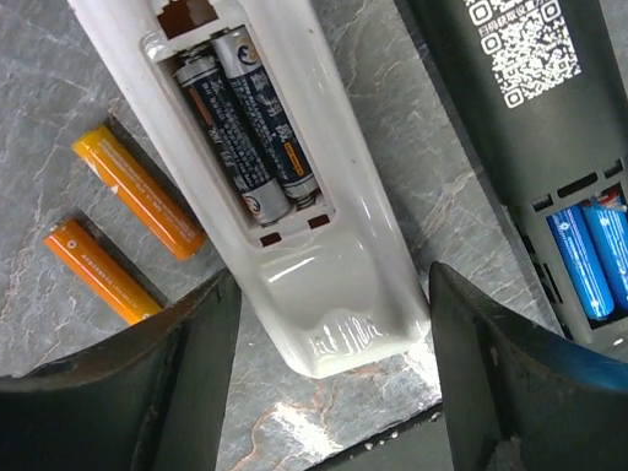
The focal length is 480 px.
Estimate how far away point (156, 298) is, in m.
0.155
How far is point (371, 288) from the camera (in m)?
0.131
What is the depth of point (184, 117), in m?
0.113
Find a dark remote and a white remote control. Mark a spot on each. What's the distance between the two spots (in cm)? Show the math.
Dark remote: pixel (518, 81), depth ≈ 11.5 cm
White remote control: pixel (308, 253), depth ≈ 12.6 cm
Difference in the image plane ≈ 6.6 cm
Depth difference = 12.6 - 11.5 = 1.1 cm
Distance = √(difference in the image plane² + depth difference²) = √(6.6² + 1.1²) = 6.7 cm
